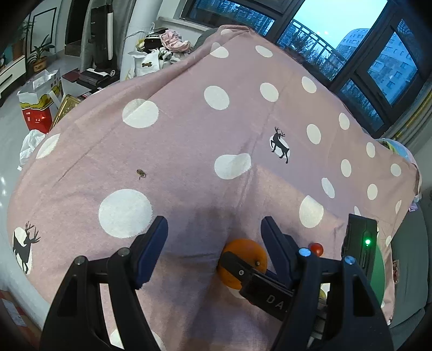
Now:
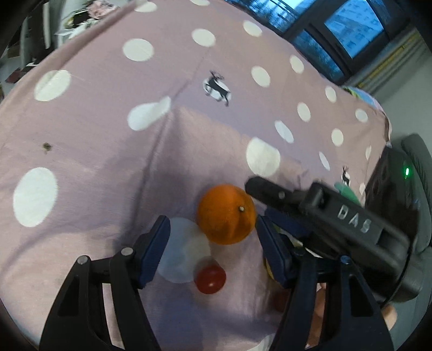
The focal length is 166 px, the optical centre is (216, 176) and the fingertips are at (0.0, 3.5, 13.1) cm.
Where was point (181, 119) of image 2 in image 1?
[258, 176]
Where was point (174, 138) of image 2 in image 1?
[252, 191]
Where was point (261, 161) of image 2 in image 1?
[309, 215]
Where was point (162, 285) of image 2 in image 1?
[227, 298]
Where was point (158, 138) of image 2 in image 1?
[243, 191]
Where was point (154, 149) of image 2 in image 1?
[240, 200]
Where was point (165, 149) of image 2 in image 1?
[246, 200]
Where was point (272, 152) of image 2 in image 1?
[318, 208]
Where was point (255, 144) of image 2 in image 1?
[306, 201]
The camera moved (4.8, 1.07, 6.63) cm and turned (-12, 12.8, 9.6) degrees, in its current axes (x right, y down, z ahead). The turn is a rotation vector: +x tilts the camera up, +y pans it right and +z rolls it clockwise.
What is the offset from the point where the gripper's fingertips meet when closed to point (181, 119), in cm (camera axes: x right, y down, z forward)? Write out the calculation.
Same point in image 1: (258, 176)
Lens distortion: too large to triangulate
Depth by eye ≈ 20.3 cm
Right of the camera ≈ -4.5 cm
Down from the camera ≈ -7.4 cm
Offset = (right, down, depth) - fingertips = (-4.5, -7.4, 20.3) - (0.0, 3.5, 13.1) = (-4.5, -10.9, 7.2) cm
Between the fingers? no
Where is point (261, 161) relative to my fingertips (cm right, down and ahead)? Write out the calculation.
Same point in image 1: (309, 215)
Lens distortion: too large to triangulate
Depth by eye ≈ 25.5 cm
Right of the camera ≈ 7.1 cm
Down from the camera ≈ -2.4 cm
Offset = (right, down, depth) - fingertips = (7.1, -2.4, 25.5) - (0.0, 3.5, 13.1) = (7.1, -5.9, 12.4) cm
Between the fingers? no
